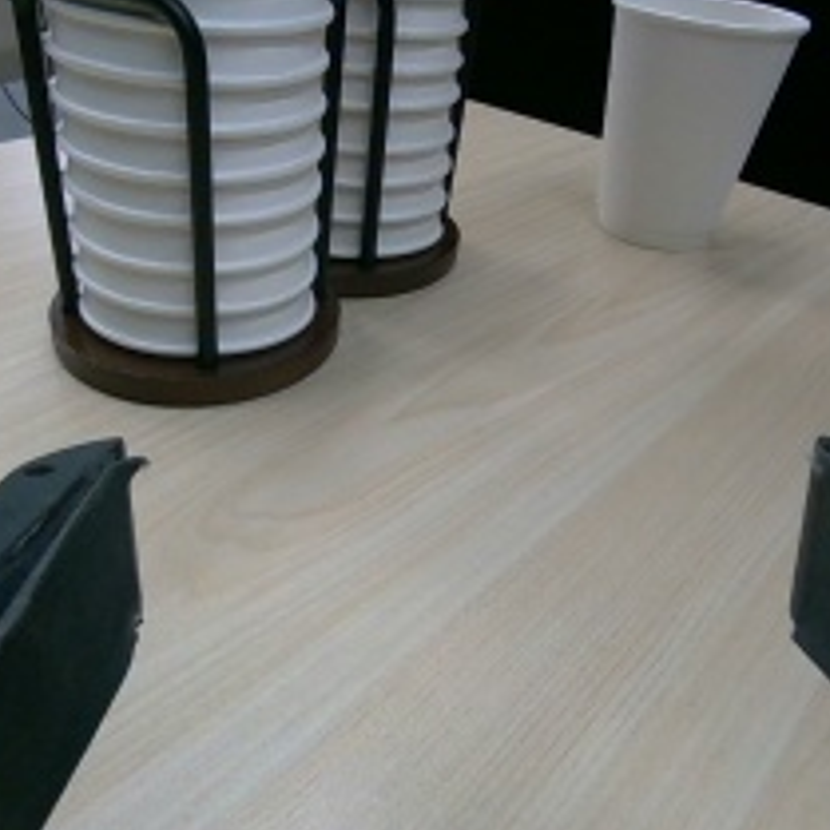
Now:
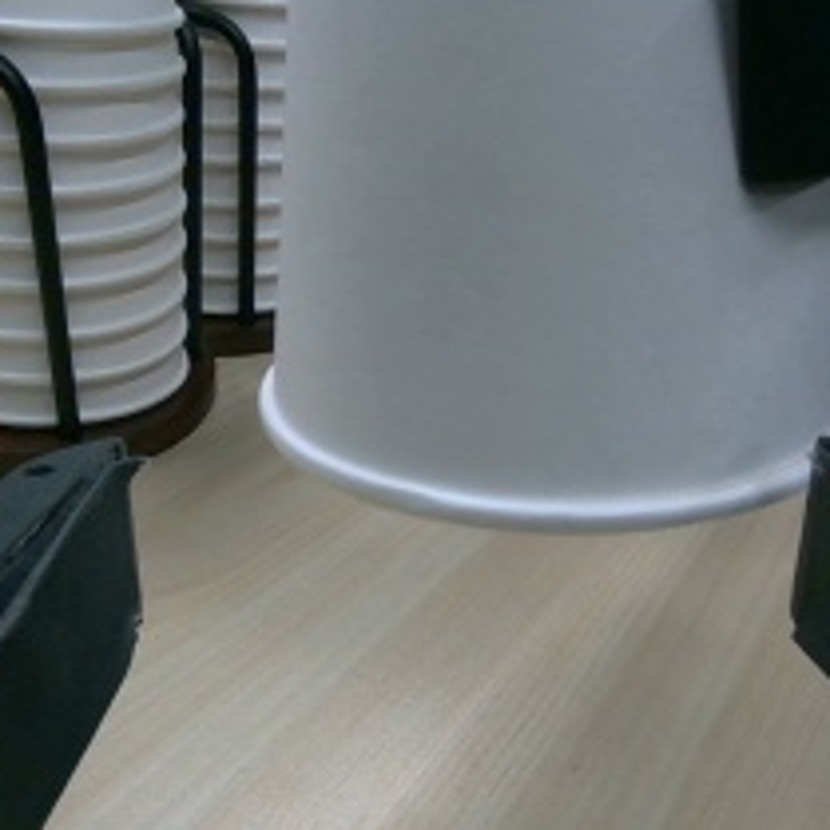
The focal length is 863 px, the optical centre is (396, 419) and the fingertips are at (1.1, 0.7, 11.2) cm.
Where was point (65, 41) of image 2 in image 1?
out of view
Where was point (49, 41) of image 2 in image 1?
out of view
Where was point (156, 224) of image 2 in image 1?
[299, 165]
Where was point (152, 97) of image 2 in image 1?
[304, 41]
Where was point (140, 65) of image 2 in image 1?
[296, 9]
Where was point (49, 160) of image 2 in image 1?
[211, 99]
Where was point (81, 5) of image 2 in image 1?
out of view
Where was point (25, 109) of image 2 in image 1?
[193, 48]
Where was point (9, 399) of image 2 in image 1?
[154, 327]
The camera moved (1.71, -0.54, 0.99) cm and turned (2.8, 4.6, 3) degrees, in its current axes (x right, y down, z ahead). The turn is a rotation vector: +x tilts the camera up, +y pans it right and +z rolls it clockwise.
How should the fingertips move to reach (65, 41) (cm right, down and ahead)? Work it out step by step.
Match in image 1: out of view, so can't triangulate
Estimated depth ≈ 21.9 cm
Right of the camera = (x − centre x) × depth / focal length = (65 − 396) × 21.9 / 863 = -8.4 cm
Down from the camera = (y − centre y) × depth / focal length = (41 − 419) × 21.9 / 863 = -9.6 cm
From the fingertips = (right, down, depth) − fingertips = (-8.4, -9.6, 21.9) − (1.1, 0.7, 11.2) = (-9.5, -10.3, 10.7) cm
Would closing now pinch that exact spot? no
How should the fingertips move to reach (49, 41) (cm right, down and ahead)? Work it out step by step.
Match in image 1: out of view, so can't triangulate
Estimated depth ≈ 21.7 cm
Right of the camera = (x − centre x) × depth / focal length = (49 − 396) × 21.7 / 863 = -8.7 cm
Down from the camera = (y − centre y) × depth / focal length = (41 − 419) × 21.7 / 863 = -9.5 cm
From the fingertips = (right, down, depth) − fingertips = (-8.7, -9.5, 21.7) − (1.1, 0.7, 11.2) = (-9.8, -10.2, 10.5) cm
Would closing now pinch that exact spot? no
